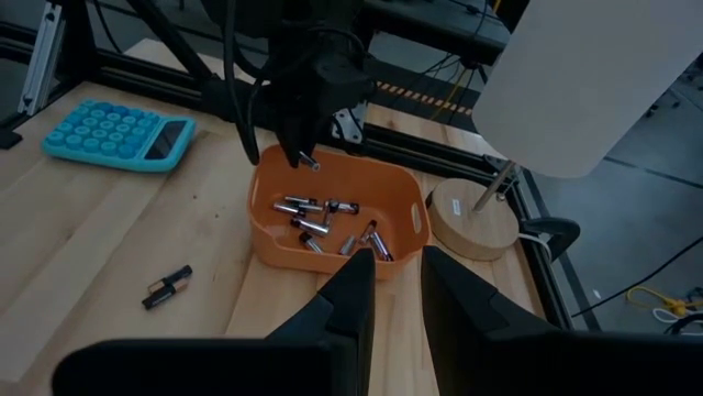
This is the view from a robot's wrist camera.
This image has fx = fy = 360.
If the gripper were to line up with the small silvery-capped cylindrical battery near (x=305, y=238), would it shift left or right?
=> left
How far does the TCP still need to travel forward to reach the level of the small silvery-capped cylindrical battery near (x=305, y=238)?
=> 297 mm
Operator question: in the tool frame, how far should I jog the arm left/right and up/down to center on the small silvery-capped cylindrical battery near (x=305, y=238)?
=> 70 mm to the left / 141 mm down
